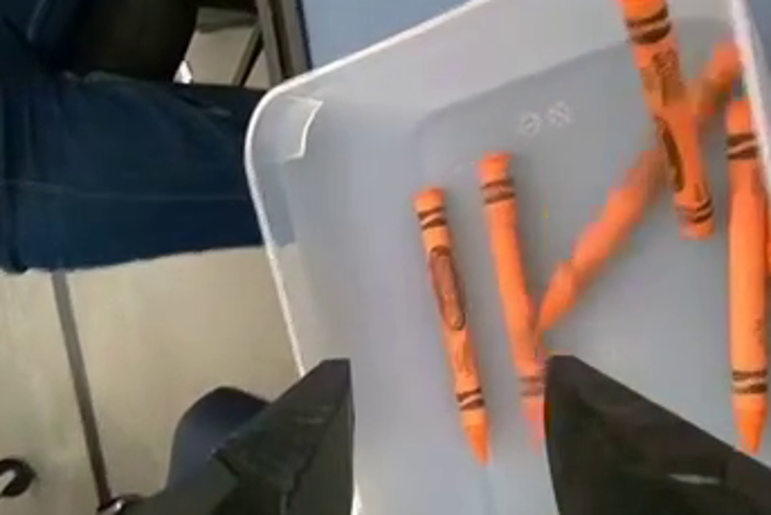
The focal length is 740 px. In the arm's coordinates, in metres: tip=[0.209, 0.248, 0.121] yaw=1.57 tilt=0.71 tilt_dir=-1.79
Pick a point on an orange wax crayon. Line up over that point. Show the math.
Orange wax crayon: pixel (428, 199)
Spot straight below the gripper: (706, 263)
Error right in the image ≈ -0.083 m
Error up in the image ≈ 0.012 m
Image right, in the arm's axes = (cos(yaw), sin(yaw)) = (cos(1.57), sin(1.57)) = (0.001, 1.000)
Image up, in the arm's axes = (-sin(yaw), cos(yaw)) = (-1.000, 0.001)
Move = error right · image right + error up · image up = -0.083 · (0.001, 1.000) + 0.012 · (-1.000, 0.001) = (-0.012, -0.083) m
New position = tip + move = (0.209, 0.248) + (-0.012, -0.083) = (0.197, 0.165) m
Distance to move = √((-0.012)² + (-0.083)²) = 0.084 m
Already lined up (within 0.02 m)? 0.084 ≥ 0.02, so no
